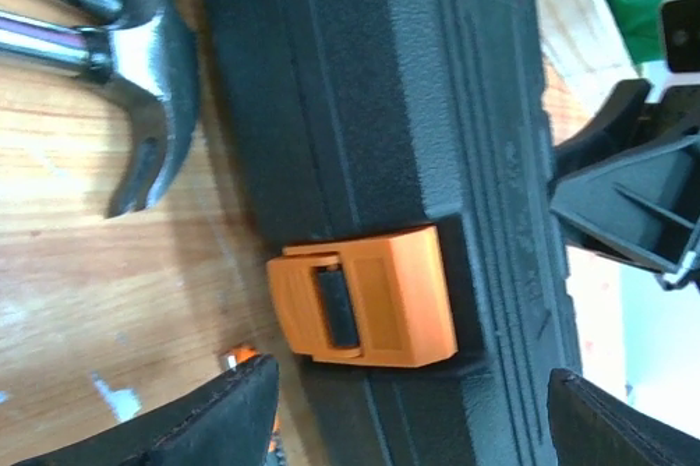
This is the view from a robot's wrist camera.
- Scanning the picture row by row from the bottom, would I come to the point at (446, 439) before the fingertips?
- Yes.
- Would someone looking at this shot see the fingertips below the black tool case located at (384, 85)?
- Yes.
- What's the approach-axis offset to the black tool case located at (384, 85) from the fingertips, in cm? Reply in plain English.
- The gripper's remaining advance to be level with the black tool case located at (384, 85) is 3.9 cm.
